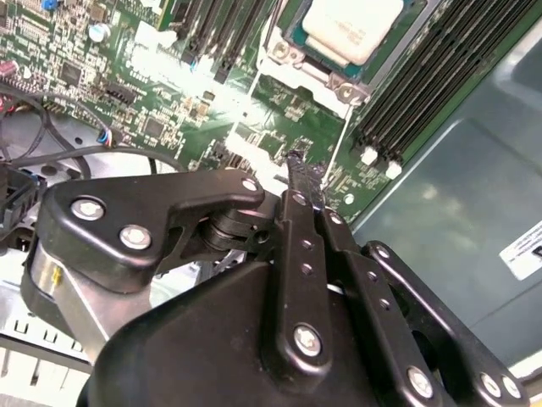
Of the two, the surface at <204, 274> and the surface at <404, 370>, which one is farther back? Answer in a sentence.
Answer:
Depth comparison of the surface at <204, 274> and the surface at <404, 370>: the farther is the surface at <204, 274>.
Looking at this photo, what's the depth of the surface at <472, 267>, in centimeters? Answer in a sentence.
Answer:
Measured from the camera, the surface at <472, 267> is 15.5 cm away.
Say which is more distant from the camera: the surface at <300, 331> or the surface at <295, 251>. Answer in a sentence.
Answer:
Of the surface at <300, 331> and the surface at <295, 251>, the one with the larger depth is the surface at <295, 251>.
